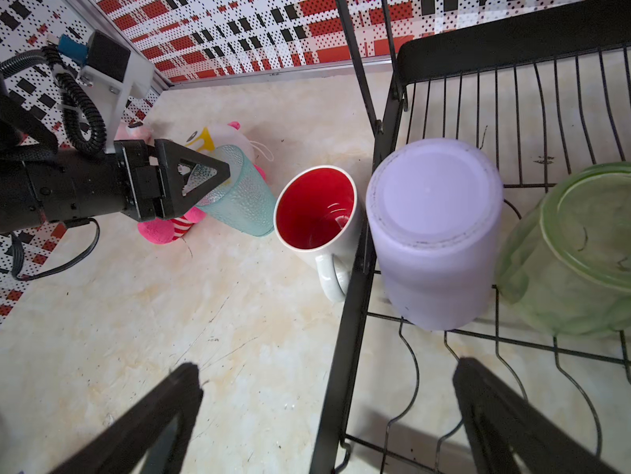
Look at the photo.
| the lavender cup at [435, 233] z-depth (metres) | 0.116 |
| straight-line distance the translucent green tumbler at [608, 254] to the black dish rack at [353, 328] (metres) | 0.153 |
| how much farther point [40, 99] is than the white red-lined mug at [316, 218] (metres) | 0.277 |
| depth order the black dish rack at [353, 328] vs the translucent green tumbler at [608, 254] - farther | black dish rack |
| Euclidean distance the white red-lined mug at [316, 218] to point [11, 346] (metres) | 0.605 |
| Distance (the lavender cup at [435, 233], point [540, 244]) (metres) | 0.076 |
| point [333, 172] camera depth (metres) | 0.256 |
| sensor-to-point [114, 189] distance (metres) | 0.243 |
